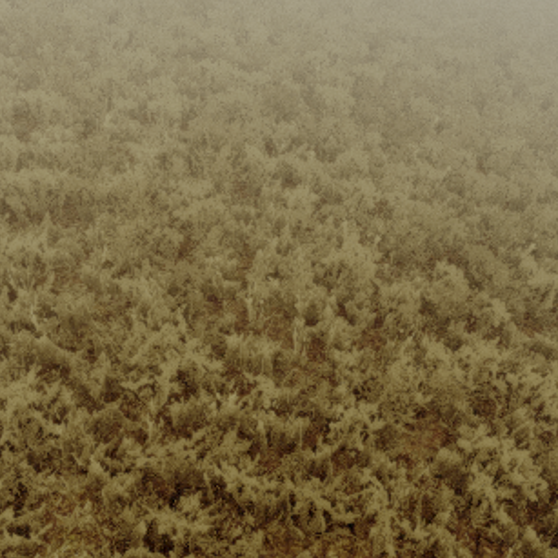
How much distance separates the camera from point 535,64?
13.8 m

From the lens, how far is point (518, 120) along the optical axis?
1128cm

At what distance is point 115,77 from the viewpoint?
9287 mm

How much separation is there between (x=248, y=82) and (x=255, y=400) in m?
6.64

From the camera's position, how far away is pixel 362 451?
217 inches

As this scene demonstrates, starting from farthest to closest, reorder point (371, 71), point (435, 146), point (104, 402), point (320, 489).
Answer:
point (371, 71), point (435, 146), point (104, 402), point (320, 489)

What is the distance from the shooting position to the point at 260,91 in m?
10.4

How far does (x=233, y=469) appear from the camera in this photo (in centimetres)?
497

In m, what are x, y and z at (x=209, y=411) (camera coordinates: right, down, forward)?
(-0.57, 1.19, 5.64)

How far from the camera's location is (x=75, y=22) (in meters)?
10.7

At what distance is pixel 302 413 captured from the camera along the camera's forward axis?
19.3 ft

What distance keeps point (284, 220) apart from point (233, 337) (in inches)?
84.6

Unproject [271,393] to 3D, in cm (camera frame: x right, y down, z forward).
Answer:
(-2, 107, 576)

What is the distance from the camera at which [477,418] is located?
588 centimetres

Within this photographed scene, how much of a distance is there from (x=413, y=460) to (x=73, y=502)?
116 inches

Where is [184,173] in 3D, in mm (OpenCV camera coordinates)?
(-1231, -1486, 8326)

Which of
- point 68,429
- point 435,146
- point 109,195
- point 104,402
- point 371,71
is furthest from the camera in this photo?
point 371,71

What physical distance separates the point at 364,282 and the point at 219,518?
120 inches

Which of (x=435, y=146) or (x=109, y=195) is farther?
(x=435, y=146)

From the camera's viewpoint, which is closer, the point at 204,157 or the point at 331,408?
the point at 331,408

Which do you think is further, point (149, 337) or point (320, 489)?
point (149, 337)

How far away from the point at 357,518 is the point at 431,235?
13.8 ft

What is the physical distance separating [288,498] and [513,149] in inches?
303
